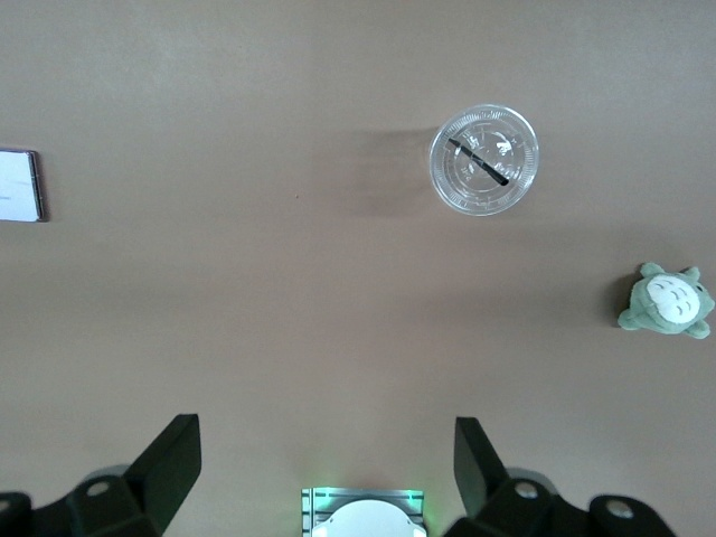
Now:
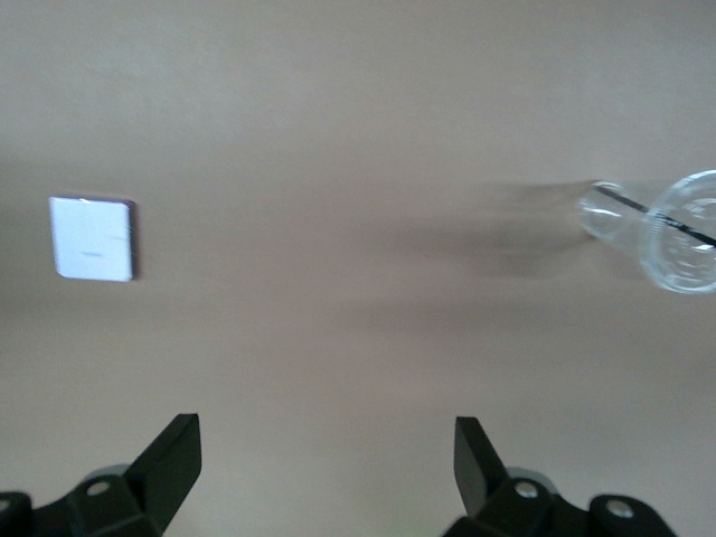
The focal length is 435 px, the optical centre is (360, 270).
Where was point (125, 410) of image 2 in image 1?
[48, 338]
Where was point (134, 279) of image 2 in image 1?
[43, 220]
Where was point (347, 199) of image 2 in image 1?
[221, 147]
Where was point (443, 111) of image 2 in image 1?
[298, 65]
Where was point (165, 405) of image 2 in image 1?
[82, 334]
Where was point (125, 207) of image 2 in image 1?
[28, 156]
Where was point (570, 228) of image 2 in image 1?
[424, 171]
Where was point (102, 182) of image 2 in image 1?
[6, 134]
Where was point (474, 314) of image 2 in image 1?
[345, 251]
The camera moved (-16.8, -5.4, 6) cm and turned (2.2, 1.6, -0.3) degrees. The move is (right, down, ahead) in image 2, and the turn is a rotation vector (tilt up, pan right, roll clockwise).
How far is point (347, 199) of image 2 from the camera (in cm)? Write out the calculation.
Same point in image 1: (221, 147)
Lens distortion: small
Without the rotation = (221, 147) rotated by (-2.2, -1.6, 0.3) degrees = (210, 163)
Parallax in x = 210 - 347 = -137 px
Pixels from centre = 210 - 360 = -150 px
Depth = (focal length * move right - pixels from centre * move ahead) / parallax = (435 * (-16.8) - (-150) * 6) / (-137) = (-7308 - (-900)) / (-137) = -6408 / (-137) = 46.8 cm
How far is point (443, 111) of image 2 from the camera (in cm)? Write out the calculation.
Same point in image 1: (298, 65)
Lens distortion: small
Without the rotation = (298, 65) rotated by (-2.2, -1.6, 0.3) degrees = (288, 84)
Parallax in x = 288 - 443 = -155 px
Pixels from centre = 288 - 360 = -72 px
Depth = (focal length * move right - pixels from centre * move ahead) / parallax = (435 * (-16.8) - (-72) * 6) / (-155) = (-7308 - (-432)) / (-155) = -6876 / (-155) = 44.4 cm
